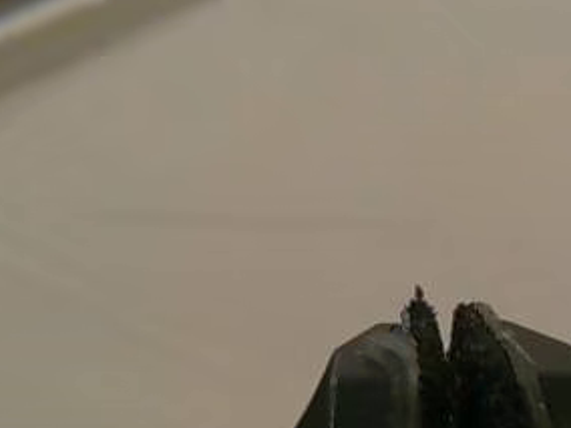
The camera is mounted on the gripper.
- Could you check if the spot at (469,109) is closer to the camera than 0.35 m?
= Yes.
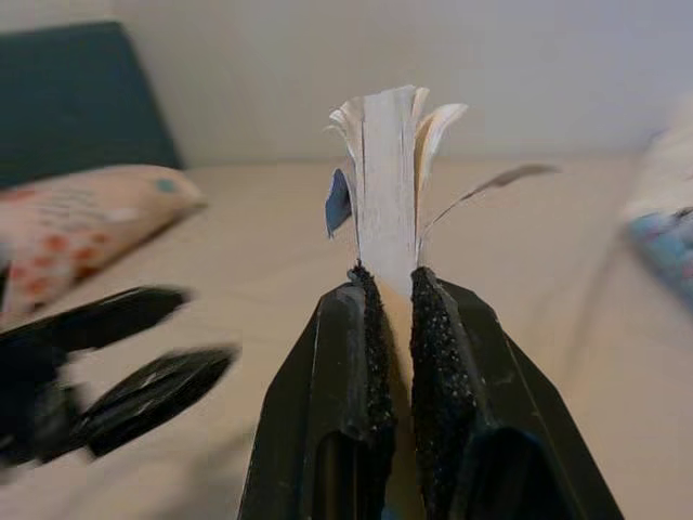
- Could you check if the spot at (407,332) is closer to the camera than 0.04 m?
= No.
